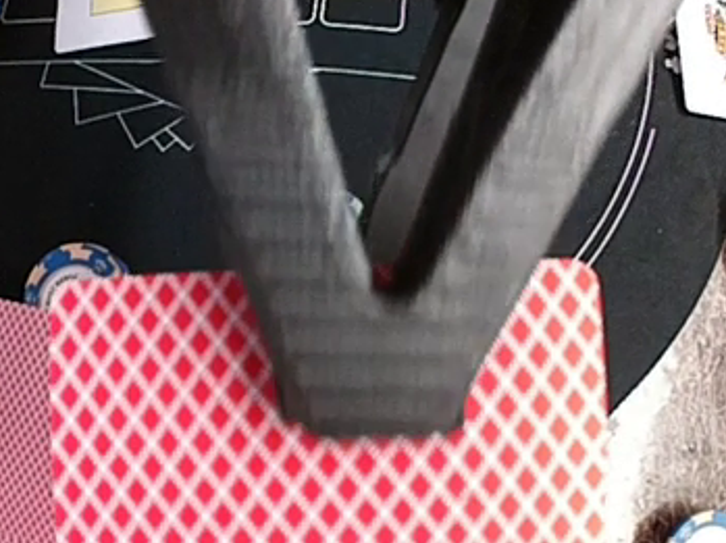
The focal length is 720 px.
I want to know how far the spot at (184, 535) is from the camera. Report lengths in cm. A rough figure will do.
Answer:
7
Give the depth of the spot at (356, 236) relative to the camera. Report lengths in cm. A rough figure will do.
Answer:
6
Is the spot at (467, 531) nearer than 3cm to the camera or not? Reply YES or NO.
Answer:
NO
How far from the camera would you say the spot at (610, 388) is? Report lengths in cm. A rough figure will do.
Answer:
26
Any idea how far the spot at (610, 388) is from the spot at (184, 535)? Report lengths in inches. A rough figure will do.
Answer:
8
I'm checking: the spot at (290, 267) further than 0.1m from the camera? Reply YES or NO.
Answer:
NO
